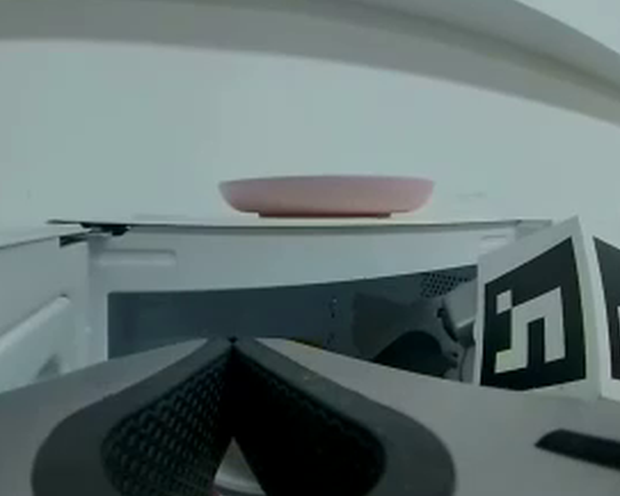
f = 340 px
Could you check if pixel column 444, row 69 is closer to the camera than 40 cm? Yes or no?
No.
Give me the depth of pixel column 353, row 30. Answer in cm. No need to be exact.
Approximately 65 cm.
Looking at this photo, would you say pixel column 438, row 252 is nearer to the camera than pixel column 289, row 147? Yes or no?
Yes.
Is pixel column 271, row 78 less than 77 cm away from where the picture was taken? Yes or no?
Yes.
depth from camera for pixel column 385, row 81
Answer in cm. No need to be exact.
Around 69 cm.
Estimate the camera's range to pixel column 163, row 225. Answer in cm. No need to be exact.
It's roughly 15 cm from the lens.
